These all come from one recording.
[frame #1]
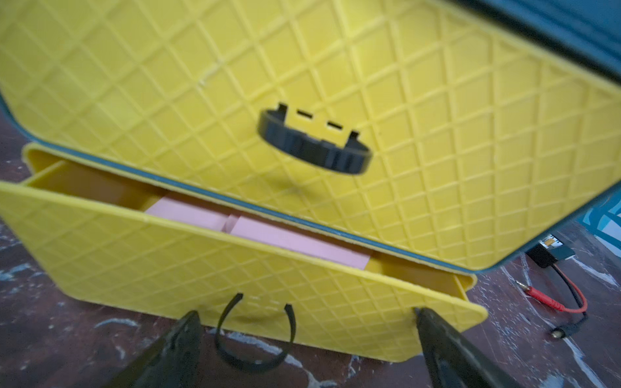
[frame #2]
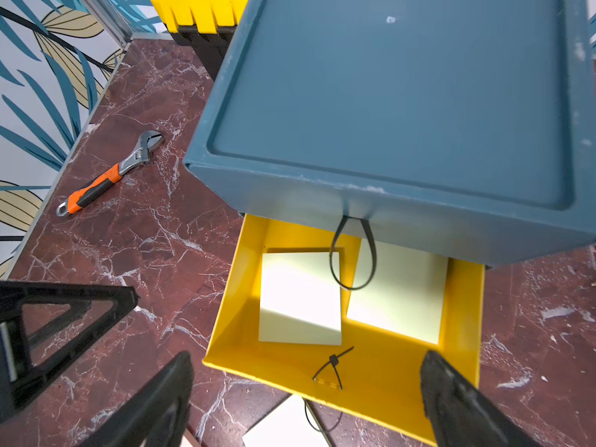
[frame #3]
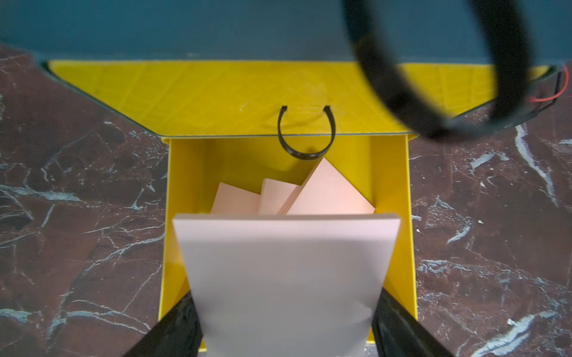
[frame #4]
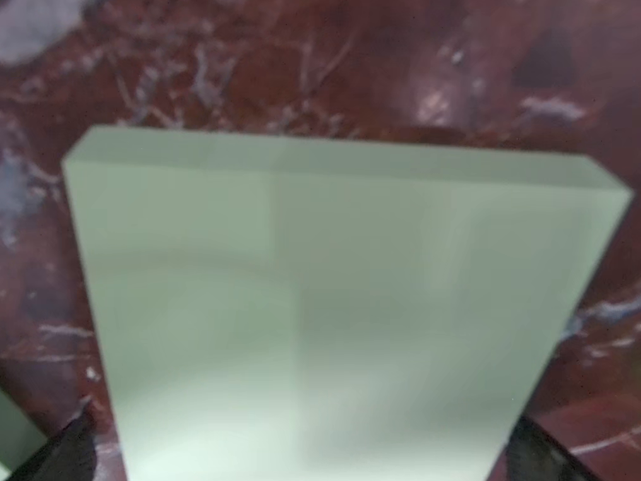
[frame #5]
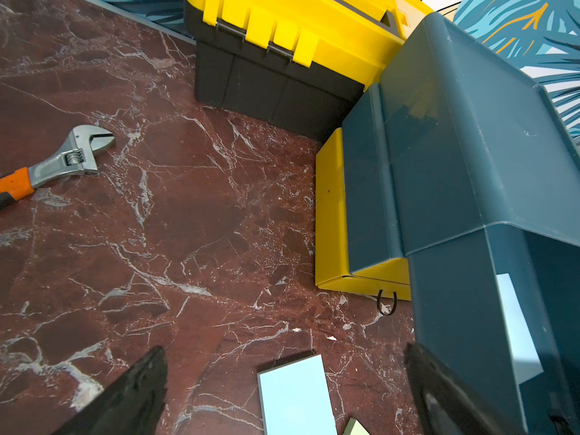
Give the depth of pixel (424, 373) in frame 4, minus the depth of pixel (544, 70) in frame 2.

-3 cm

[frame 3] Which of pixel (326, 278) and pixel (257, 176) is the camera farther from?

pixel (257, 176)

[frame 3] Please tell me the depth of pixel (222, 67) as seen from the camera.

about 7 cm

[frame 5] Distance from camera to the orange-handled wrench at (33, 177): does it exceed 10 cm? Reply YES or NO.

YES

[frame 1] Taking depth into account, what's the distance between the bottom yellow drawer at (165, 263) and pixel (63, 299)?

about 7 cm

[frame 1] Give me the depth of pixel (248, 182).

about 8 cm

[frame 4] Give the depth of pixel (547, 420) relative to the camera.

about 11 cm

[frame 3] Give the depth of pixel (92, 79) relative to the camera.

about 7 cm

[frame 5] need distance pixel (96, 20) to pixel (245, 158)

about 28 cm

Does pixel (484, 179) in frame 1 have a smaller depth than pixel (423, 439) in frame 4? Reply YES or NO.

YES

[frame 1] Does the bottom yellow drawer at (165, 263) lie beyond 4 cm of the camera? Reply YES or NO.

YES

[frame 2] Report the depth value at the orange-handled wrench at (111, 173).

about 42 cm

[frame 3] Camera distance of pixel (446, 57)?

about 7 cm

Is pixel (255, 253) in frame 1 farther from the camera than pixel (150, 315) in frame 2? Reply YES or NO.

NO

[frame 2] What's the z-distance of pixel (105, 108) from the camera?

about 49 cm

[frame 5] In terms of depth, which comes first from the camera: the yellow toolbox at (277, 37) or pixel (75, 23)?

the yellow toolbox at (277, 37)

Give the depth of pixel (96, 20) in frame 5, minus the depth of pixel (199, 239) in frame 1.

26 cm

